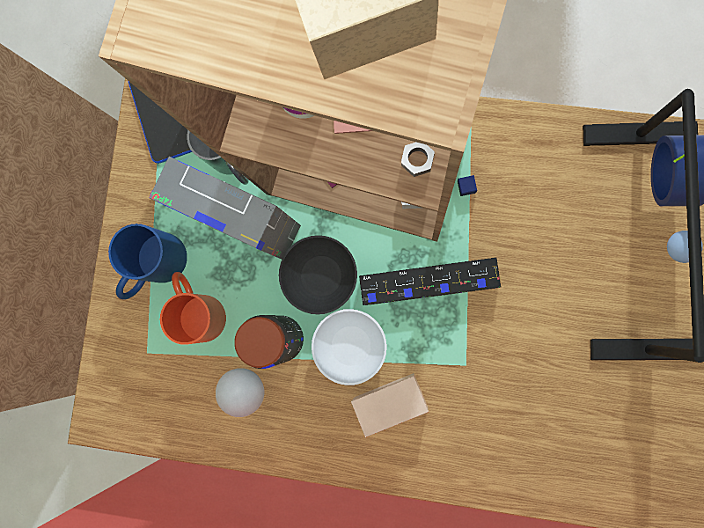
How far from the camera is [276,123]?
0.783 meters

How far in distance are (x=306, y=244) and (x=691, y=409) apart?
0.597 meters

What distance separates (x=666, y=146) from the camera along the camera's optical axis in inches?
37.48

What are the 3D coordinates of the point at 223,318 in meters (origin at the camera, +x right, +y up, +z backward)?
(-0.192, -0.081, -1.051)

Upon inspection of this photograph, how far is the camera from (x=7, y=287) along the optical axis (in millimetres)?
1260

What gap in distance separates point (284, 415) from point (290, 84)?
0.664 m

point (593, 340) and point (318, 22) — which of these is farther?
point (593, 340)

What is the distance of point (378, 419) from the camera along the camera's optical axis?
984 mm

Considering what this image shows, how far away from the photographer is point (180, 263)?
1.057 meters

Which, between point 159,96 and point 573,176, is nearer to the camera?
point 159,96

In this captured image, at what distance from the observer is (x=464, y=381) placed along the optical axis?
1.032 metres

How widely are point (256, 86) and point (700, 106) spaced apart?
1503mm

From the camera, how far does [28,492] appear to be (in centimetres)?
175.3

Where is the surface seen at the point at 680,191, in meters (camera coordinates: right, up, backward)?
(0.420, 0.093, -0.903)

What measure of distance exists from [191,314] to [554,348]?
1.776 feet

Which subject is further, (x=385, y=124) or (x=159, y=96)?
(x=159, y=96)

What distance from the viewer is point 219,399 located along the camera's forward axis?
1001 millimetres

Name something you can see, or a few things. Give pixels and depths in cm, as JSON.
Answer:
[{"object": "ball", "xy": [239, 392], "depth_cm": 99.0}, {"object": "box", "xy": [225, 208], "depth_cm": 88.5}, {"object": "nut", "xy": [419, 169], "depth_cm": 74.7}]
